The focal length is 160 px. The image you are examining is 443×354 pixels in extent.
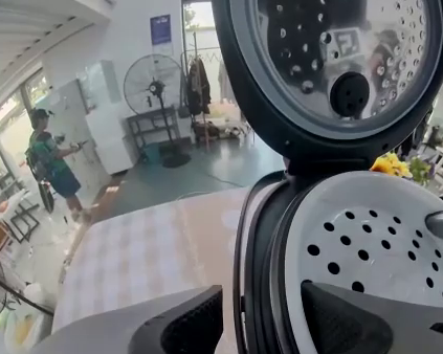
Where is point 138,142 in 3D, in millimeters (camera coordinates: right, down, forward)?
(-1396, -596, 2697)

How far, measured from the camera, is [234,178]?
1.883m

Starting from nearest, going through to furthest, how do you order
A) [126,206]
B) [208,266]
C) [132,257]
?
[208,266]
[132,257]
[126,206]

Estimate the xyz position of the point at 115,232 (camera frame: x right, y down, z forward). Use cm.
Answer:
(-29.2, 13.6, 39.3)

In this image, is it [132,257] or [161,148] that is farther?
[161,148]

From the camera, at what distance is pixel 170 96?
2549 millimetres

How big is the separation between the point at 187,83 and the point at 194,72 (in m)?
0.283

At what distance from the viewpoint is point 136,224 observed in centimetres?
39.9

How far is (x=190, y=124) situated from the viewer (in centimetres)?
277.4

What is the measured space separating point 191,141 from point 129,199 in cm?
148.2

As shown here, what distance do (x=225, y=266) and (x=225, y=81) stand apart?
2778mm

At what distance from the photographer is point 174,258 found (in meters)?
0.298

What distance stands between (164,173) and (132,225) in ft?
6.291

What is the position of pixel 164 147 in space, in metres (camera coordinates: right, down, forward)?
(-0.891, -0.470, 2.525)

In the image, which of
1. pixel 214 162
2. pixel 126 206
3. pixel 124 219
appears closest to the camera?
pixel 124 219

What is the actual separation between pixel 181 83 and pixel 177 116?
540mm

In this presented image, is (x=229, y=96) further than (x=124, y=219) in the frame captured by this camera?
Yes

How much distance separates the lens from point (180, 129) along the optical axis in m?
2.857

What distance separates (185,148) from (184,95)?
2.733 feet

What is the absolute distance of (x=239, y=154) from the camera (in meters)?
2.369

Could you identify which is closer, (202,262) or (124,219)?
(202,262)

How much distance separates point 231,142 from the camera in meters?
2.743

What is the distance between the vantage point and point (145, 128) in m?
2.650
